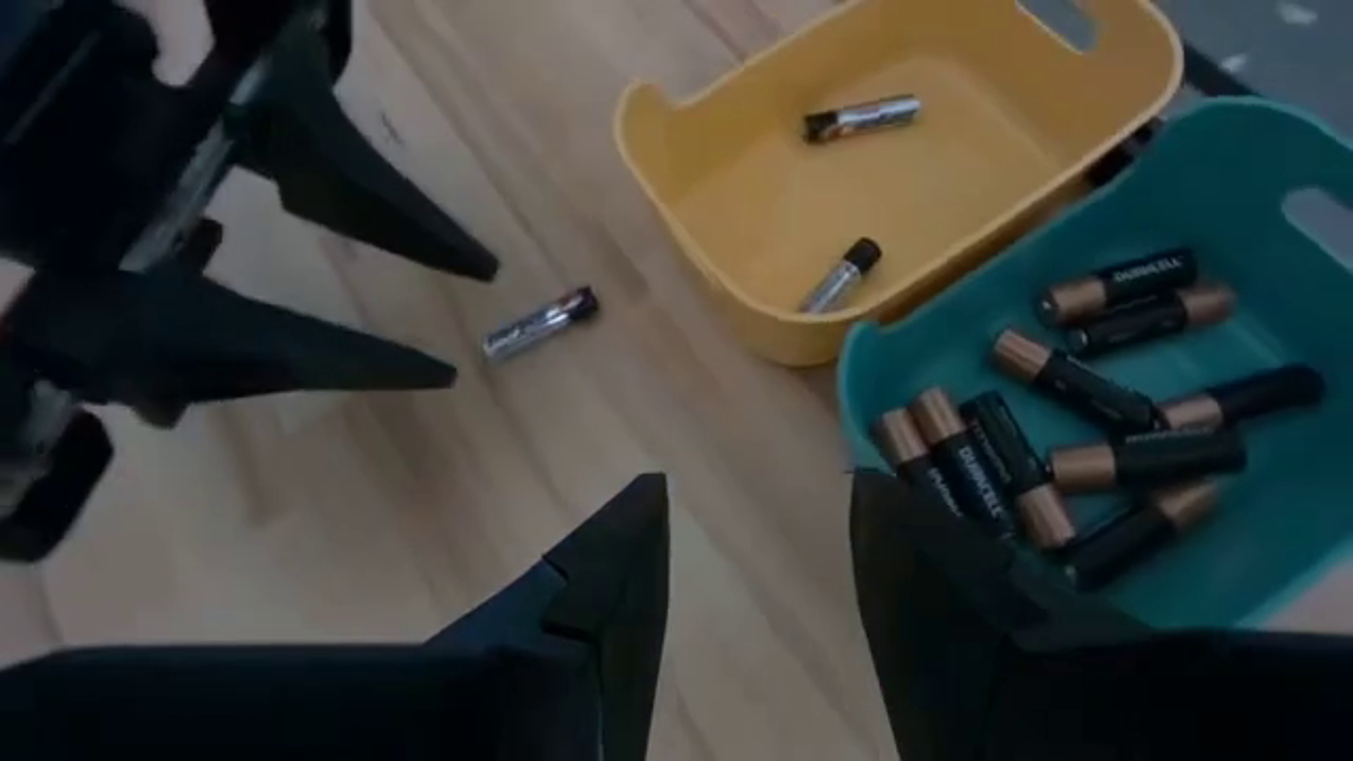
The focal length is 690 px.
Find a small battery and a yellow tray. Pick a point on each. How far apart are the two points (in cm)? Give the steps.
Small battery: at (571, 309), depth ≈ 24.5 cm
Yellow tray: at (937, 187), depth ≈ 25.0 cm
Gap across the image ≈ 14.0 cm
Depth gap = 25.0 - 24.5 = 0.5 cm
Total distance = √(gap across the image² + depth gap²) = √(14.0² + 0.5²) = 14.0 cm
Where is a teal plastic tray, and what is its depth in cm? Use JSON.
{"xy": [1242, 151], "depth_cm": 19.2}
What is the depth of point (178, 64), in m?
0.316
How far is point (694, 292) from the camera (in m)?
0.250
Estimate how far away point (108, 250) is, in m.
0.161
